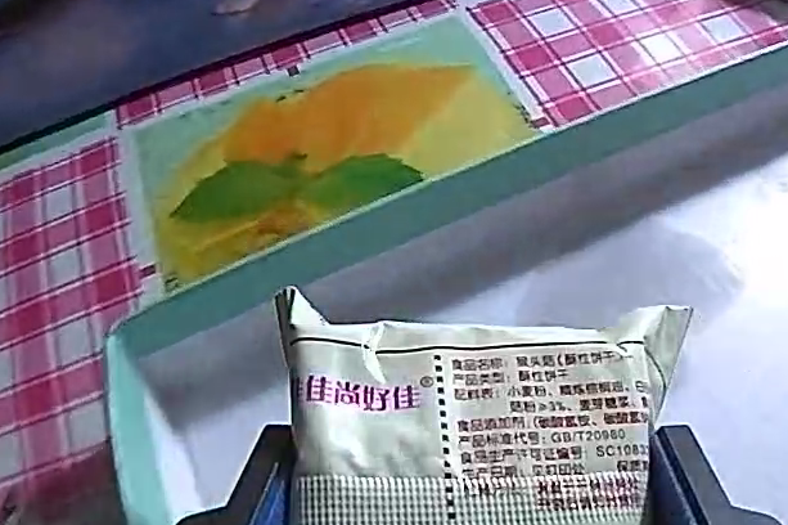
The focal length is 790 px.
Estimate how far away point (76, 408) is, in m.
0.180
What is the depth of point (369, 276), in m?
0.180
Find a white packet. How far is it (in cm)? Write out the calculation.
Pixel: (469, 505)
Edge pixels: (295, 480), (647, 497)
Span in the image = √((647 - 295)² + (497 - 480)²) = 352 px
Actual span ≈ 5.0 cm
Depth = focal length · actual span / span in the image = 790 · 5.0 / 352 = 11.2 cm
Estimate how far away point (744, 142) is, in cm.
20.9
